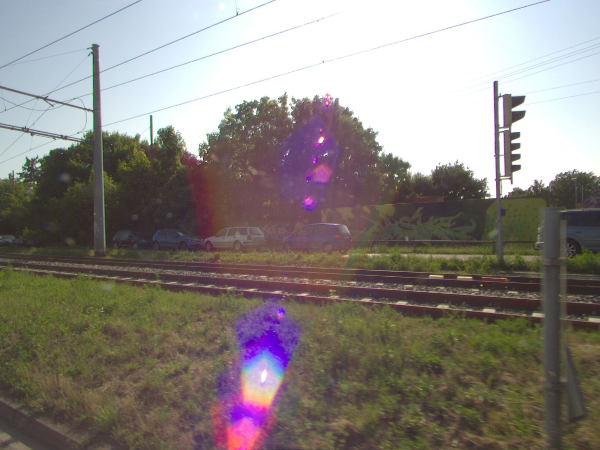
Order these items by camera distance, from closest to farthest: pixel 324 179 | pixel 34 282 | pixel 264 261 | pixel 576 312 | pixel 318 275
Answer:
pixel 576 312
pixel 34 282
pixel 318 275
pixel 264 261
pixel 324 179

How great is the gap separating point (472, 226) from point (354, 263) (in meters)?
15.3

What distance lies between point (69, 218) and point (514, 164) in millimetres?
37016

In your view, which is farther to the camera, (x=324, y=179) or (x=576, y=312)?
(x=324, y=179)

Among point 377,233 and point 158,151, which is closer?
point 377,233

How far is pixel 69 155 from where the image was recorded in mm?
40547

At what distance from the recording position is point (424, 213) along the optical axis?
25297 millimetres

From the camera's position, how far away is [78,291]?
19.5ft

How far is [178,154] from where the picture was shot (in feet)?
100

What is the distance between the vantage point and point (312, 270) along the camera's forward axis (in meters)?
11.1

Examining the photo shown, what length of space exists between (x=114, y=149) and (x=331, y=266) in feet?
139

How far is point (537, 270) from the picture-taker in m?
9.19

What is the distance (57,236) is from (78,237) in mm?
5420

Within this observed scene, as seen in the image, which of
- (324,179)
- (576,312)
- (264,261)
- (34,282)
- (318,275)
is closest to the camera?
(576,312)

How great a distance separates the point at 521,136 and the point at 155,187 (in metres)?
26.9

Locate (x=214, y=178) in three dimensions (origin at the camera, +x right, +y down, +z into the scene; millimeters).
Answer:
(-7078, -3685, 30359)

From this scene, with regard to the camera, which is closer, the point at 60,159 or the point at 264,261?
the point at 264,261

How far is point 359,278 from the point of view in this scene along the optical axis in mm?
8726

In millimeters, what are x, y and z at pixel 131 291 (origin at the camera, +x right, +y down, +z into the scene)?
(-2764, 1043, 5954)

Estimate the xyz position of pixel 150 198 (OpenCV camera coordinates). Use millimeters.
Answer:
(-12112, -2049, 29665)

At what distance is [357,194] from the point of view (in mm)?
37703

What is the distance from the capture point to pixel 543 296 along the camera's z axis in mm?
6260

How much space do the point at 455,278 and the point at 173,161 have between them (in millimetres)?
26085
